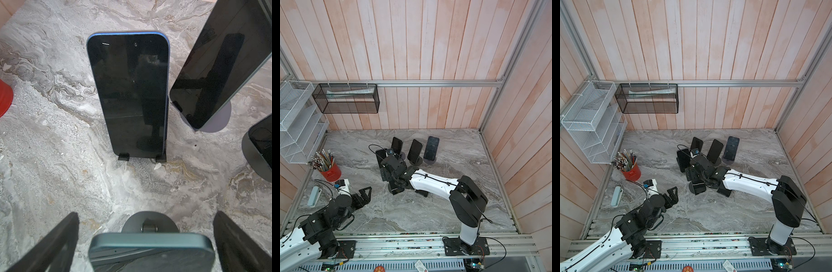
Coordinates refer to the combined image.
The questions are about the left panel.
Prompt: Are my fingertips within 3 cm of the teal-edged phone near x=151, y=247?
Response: Yes.

